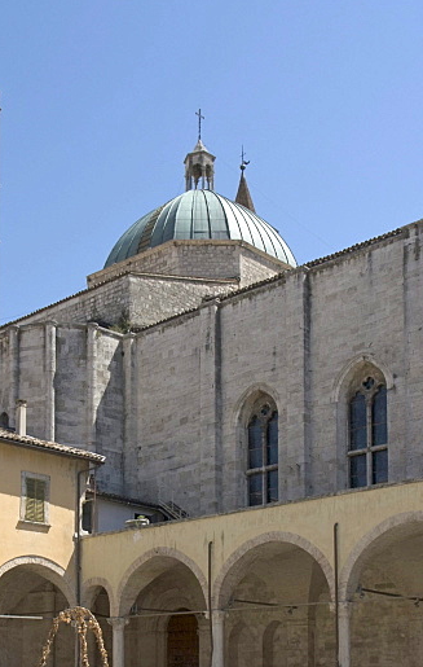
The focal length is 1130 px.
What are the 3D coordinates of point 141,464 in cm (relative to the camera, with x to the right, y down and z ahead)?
(-213, 398, 3439)

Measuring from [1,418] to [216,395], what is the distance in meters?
7.98

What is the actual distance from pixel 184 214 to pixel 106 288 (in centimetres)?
554

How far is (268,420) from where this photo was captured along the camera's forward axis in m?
31.4

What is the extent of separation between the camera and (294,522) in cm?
2367

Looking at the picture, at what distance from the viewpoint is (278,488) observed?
3026 cm

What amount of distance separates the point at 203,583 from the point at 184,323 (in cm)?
1105

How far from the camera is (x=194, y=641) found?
3086cm

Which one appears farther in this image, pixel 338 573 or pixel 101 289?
pixel 101 289

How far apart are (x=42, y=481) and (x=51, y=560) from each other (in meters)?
2.00

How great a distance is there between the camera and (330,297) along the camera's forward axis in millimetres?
30154

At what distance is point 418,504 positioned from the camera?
845 inches

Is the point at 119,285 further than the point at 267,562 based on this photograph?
Yes

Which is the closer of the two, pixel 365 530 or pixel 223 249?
pixel 365 530

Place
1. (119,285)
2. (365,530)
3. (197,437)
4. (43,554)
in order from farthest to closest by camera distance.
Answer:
1. (119,285)
2. (197,437)
3. (43,554)
4. (365,530)

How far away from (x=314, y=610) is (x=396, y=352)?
693 centimetres

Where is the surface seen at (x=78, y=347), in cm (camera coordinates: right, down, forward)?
(-417, 44, 3549)

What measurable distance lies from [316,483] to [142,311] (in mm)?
11287

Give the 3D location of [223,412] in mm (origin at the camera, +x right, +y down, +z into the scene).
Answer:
(332, 2247, 32322)

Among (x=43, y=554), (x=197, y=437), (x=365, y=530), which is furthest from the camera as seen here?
(x=197, y=437)

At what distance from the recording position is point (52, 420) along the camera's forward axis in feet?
113

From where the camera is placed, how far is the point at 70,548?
28.5m

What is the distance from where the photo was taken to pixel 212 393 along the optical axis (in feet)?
106
